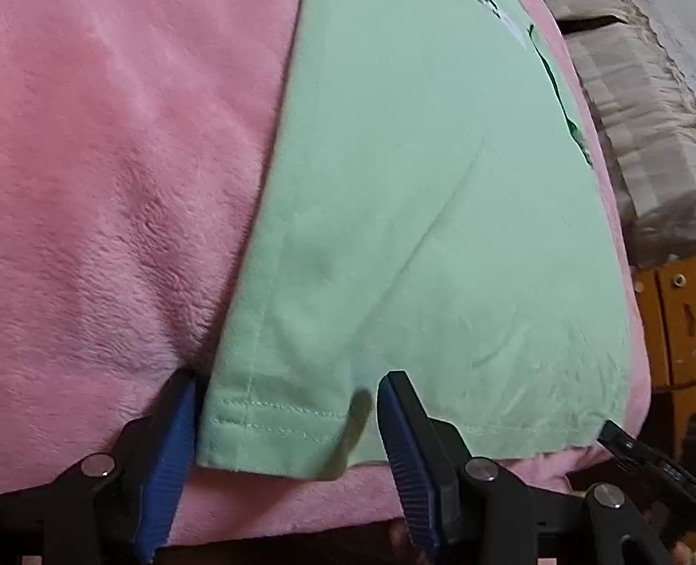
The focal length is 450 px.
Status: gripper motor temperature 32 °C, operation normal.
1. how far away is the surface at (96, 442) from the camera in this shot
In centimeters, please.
8 cm or so.
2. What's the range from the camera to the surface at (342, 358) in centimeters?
12 cm, roughly.
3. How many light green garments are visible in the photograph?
There is one light green garment.
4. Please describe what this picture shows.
A garment is laid on a soft, plush surface, with the dark jaws of a gripper positioned near its hemmed edge.
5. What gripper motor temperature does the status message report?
32 °C
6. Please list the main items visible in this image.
Green garment, pink blanket, gripper jaws, wooden furniture
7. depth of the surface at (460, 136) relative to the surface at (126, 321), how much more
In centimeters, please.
The surface at (460, 136) is farther by 12 cm.
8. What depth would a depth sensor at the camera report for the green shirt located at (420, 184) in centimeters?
Its depth is about 17 cm.
